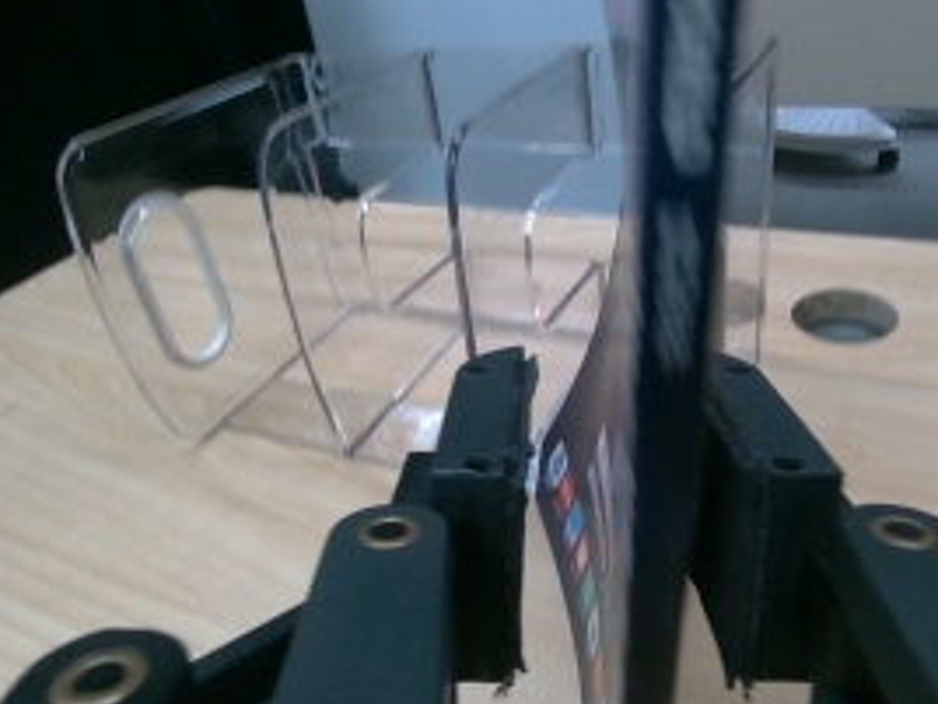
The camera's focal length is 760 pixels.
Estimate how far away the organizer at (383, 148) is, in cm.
36.6
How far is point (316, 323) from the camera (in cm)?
43.2
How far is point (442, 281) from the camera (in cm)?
45.5
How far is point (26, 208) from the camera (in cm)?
135.0
